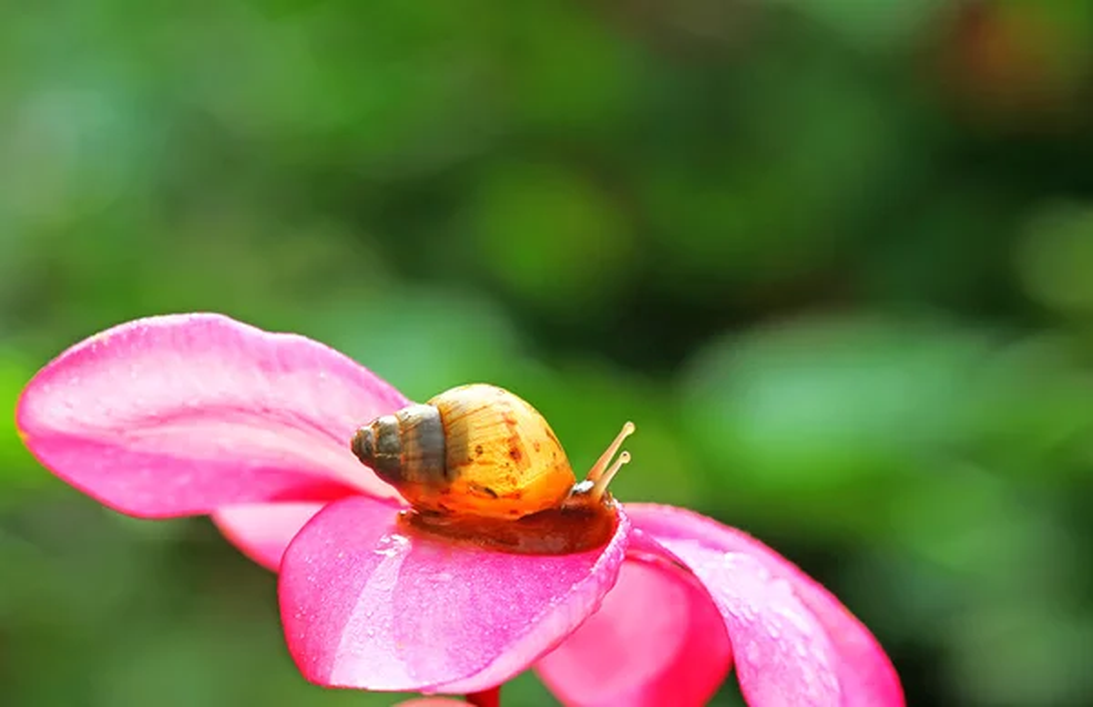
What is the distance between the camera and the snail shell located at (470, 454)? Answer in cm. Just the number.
22.1

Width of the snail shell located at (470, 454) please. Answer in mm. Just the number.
13

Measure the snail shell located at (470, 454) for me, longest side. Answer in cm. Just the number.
2.1

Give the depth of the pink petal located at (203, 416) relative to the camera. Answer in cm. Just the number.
23.6

